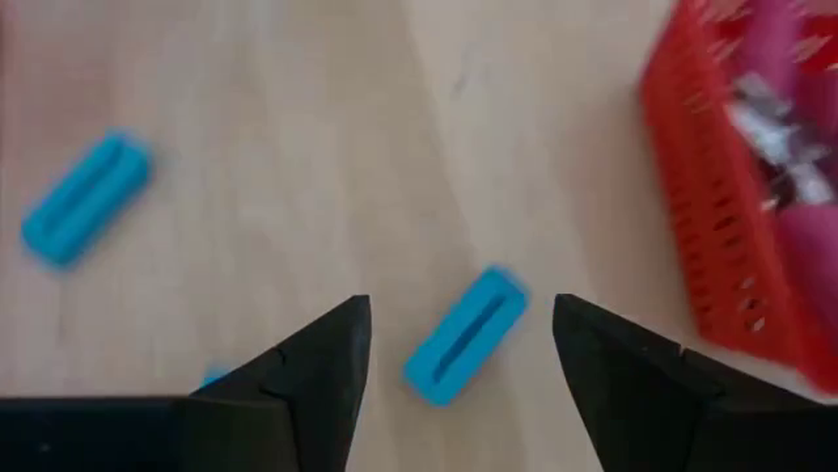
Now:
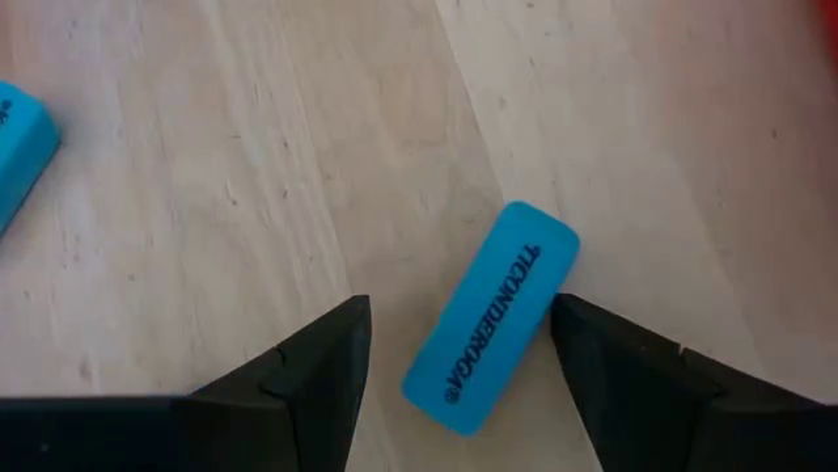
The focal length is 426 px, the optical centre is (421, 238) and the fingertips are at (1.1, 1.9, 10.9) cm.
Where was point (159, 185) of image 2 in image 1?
[225, 218]
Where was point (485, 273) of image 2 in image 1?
[464, 307]
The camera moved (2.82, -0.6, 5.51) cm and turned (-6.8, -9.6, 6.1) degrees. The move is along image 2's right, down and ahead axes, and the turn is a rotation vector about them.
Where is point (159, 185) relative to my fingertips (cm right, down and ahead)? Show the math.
Match in image 1: (225, 218)
Lens distortion: small
With the camera's turn undone = (225, 218) rotated by (6.8, 9.6, -6.1) degrees = (301, 186)
Shift in x = 301 - 159 = 142 px
Pixels from centre = 301 - 421 = -120 px
Depth = (focal length * move right - pixels from centre * move ahead) / shift = (426 * 2.82 - (-120) * 5.51) / 142 = (1201.32 - (-661.2)) / 142 = 1862.52 / 142 = 13.1 cm
Right of the camera = (x - centre x) * depth / focal length = (159 - 421) * 13.1 / 426 = -8.1 cm
Down from the camera = (y - centre y) * depth / focal length = (185 - 238) * 13.1 / 426 = -1.6 cm
From the fingertips = (right, down, depth) - fingertips = (-8.1, -1.6, 13.1) - (1.1, 1.9, 10.9) = (-9.2, -3.5, 2.2) cm
Between the fingers? no
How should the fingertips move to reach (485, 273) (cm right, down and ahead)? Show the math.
Match in image 1: (464, 307)
Lens distortion: small
With the camera's turn undone = (464, 307) rotated by (6.8, 9.6, -6.1) degrees = (542, 248)
Shift in x = 542 - 485 = 57 px
Pixels from centre = 542 - 421 = 121 px
Depth = (focal length * move right - pixels from centre * move ahead) / shift = (426 * 2.82 - 121 * 5.51) / 57 = (1201.32 - 666.71) / 57 = 534.61 / 57 = 9.4 cm
Right of the camera = (x - centre x) * depth / focal length = (485 - 421) * 9.4 / 426 = 1.4 cm
Down from the camera = (y - centre y) * depth / focal length = (273 - 238) * 9.4 / 426 = 0.8 cm
From the fingertips = (right, down, depth) - fingertips = (1.4, 0.8, 9.4) - (1.1, 1.9, 10.9) = (0.3, -1.1, -1.5) cm
Between the fingers? maybe
